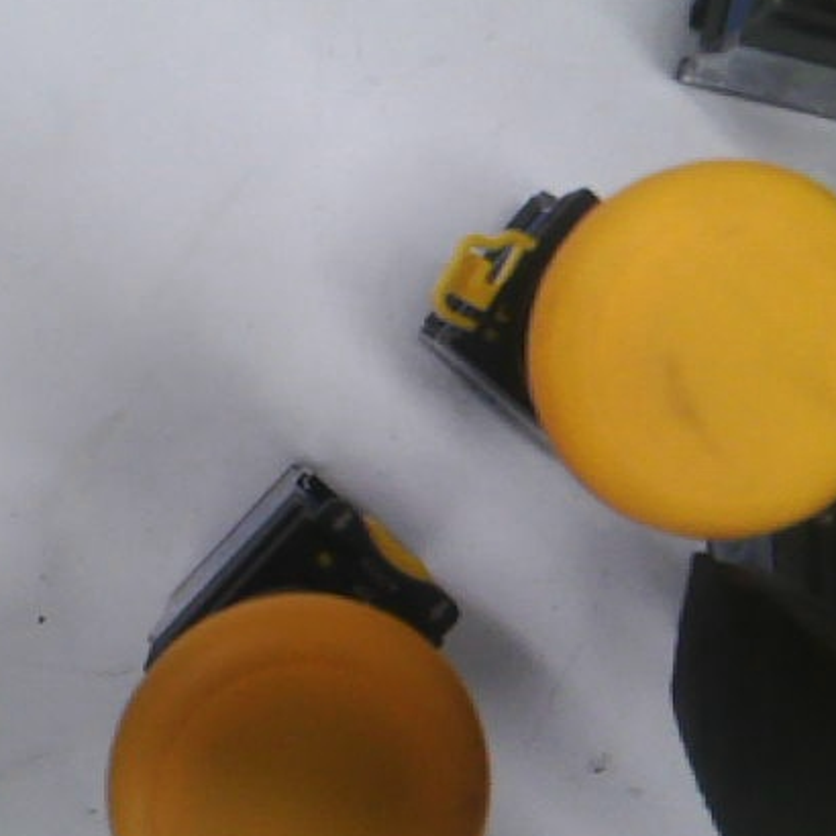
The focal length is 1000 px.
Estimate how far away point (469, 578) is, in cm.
17.7
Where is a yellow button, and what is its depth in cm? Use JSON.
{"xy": [718, 345], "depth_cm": 10.0}
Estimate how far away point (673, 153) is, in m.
0.174
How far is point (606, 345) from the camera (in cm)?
9.9
